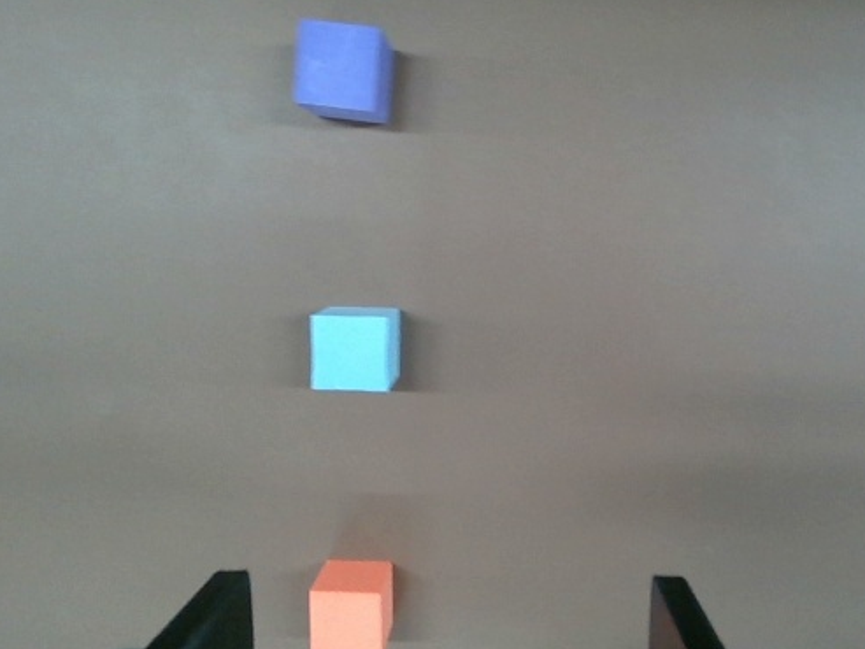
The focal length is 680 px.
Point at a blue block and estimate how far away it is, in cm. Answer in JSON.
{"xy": [355, 351], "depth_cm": 53.1}
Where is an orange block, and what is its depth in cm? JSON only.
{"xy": [351, 609], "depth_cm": 57.4}
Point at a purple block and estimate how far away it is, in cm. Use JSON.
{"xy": [344, 67], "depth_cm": 50.0}
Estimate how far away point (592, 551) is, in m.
0.629
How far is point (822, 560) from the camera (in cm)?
63.2
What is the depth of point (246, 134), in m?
0.563
